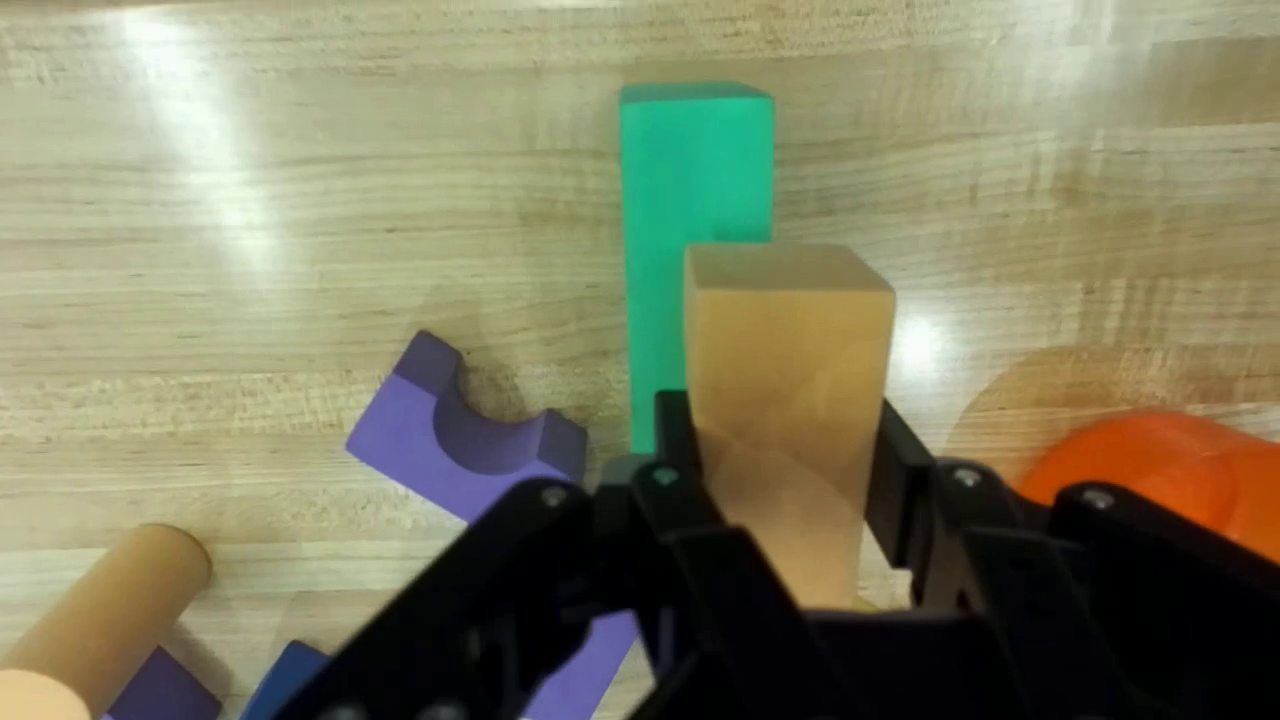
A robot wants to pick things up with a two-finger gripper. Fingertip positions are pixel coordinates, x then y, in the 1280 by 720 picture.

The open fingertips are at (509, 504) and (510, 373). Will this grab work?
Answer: Yes

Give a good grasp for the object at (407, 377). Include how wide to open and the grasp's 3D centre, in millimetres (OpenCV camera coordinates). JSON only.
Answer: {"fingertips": [[332, 420], [498, 347]], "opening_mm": 71, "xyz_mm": [-84, 9, 271]}

